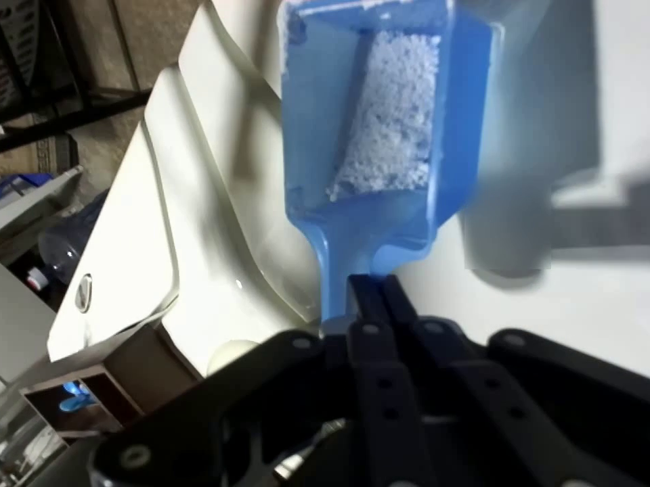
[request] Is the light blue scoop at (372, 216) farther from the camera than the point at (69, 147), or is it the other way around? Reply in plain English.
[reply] Seen from the camera, of the light blue scoop at (372, 216) and the point at (69, 147) the further one is the point at (69, 147).
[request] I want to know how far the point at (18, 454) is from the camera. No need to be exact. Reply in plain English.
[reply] The distance from the camera to the point at (18, 454) is 141 cm.
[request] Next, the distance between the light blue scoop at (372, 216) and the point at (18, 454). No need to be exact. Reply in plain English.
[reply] A string stretched from the light blue scoop at (372, 216) to the point at (18, 454) would measure 167 cm.
